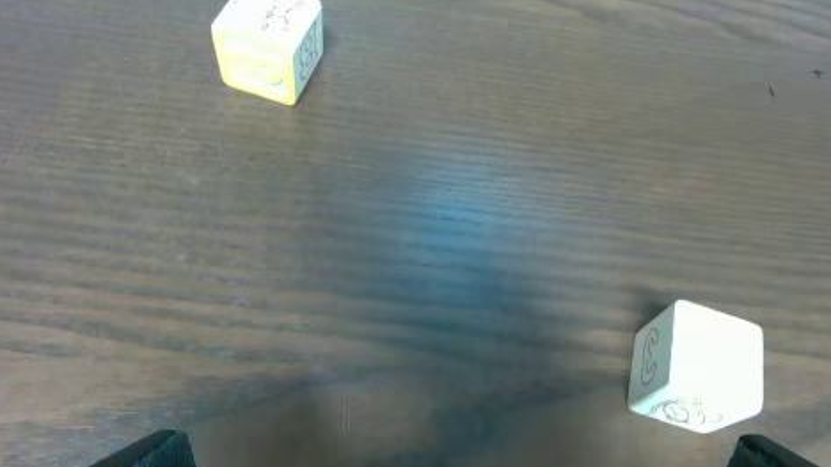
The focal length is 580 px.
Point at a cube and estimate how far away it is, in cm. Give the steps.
Position in the image: (696, 348)
Edge pixels: (634, 348), (763, 389)
Size in the image = sqrt((763 - 634)^2 + (389 - 348)^2) = 135 px
Actual size: about 4.1 cm
Distance = focal length * actual size / size in the image = 580 * 4.1 / 135 = 17.6 cm
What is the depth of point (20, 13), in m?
0.228
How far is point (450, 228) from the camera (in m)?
0.216
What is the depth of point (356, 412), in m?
0.179
